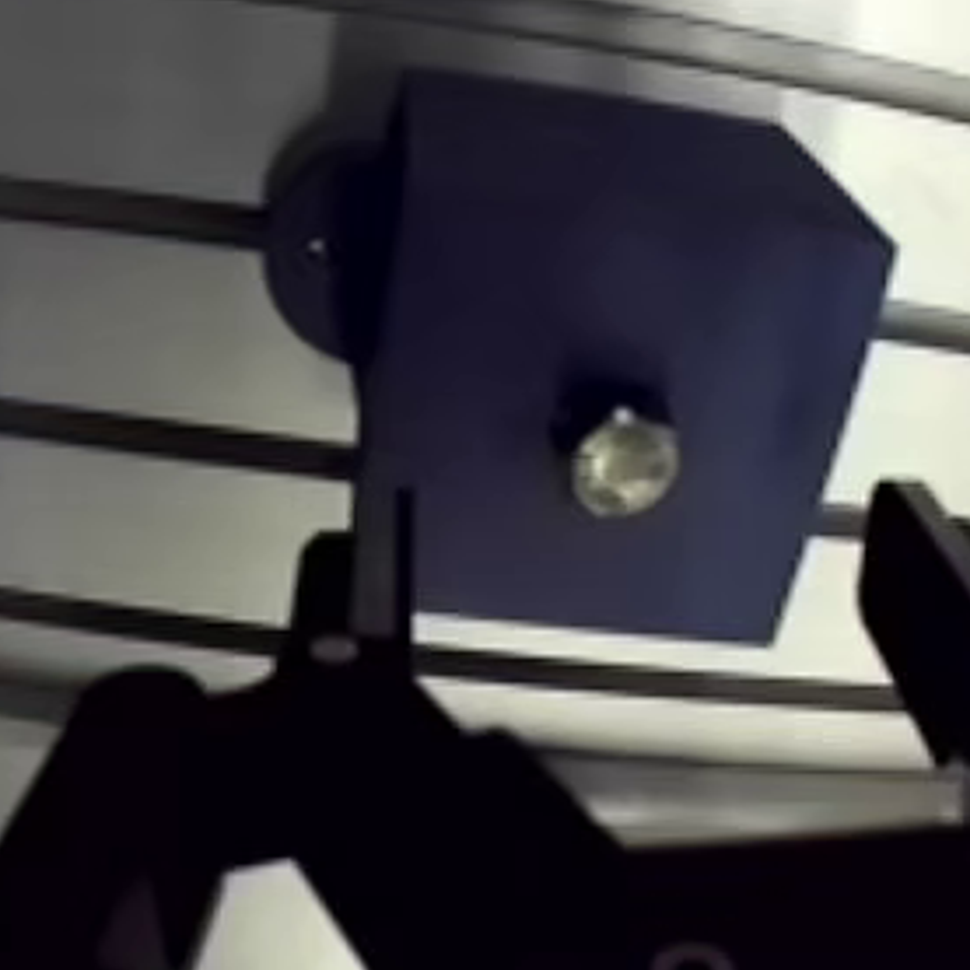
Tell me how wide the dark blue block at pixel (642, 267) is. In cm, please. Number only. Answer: 7.5
